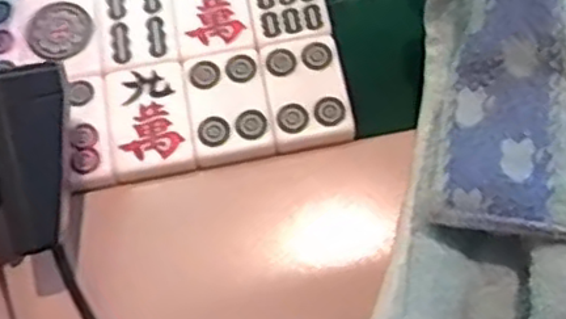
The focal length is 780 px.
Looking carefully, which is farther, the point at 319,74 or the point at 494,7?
the point at 319,74

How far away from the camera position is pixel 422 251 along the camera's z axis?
0.326m

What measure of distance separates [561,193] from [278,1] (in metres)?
0.158

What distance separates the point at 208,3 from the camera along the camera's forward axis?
0.369 metres

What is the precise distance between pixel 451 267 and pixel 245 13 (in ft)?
0.487

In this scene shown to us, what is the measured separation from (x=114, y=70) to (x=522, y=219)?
19.0cm

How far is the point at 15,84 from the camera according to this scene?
29.2cm

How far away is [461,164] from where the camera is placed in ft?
0.977

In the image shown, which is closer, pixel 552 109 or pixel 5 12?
pixel 552 109

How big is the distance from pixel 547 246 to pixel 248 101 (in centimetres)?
14.0

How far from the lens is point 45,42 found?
1.189ft

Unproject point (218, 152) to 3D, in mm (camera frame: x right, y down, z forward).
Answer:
(-28, -3, 345)

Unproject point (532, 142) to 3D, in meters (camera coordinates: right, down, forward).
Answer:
(0.094, -0.007, 0.291)

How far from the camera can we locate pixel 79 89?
35.6 centimetres

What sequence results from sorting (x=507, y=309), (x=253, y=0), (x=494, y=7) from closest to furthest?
(x=494, y=7) < (x=507, y=309) < (x=253, y=0)

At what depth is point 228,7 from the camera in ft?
1.207

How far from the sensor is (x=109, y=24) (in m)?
0.366

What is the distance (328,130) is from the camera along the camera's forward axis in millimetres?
347

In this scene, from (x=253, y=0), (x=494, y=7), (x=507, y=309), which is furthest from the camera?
(x=253, y=0)

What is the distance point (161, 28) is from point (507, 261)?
186mm

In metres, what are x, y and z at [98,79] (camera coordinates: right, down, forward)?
(-0.084, -0.037, 0.359)

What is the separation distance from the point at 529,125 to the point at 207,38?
15.3cm
